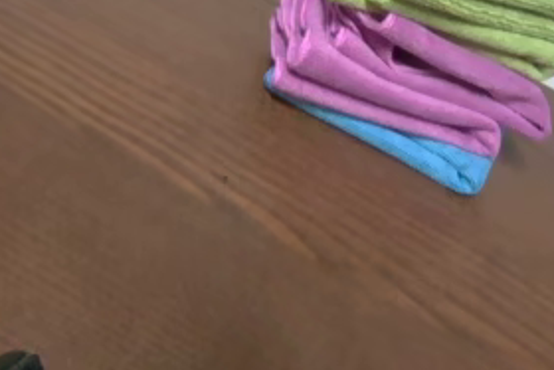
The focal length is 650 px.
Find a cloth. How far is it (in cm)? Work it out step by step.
Pixel: (460, 169)
Edges: (271, 92), (483, 179)
Span in pixels = sqrt((483 - 271)^2 + (179 - 92)^2) = 229 px
Actual span ≈ 14.8 cm
Distance = focal length * actual span / span in pixels = 650 * 14.8 / 229 = 42.0 cm
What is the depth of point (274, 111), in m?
0.40
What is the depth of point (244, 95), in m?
0.40
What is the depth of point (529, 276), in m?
0.39
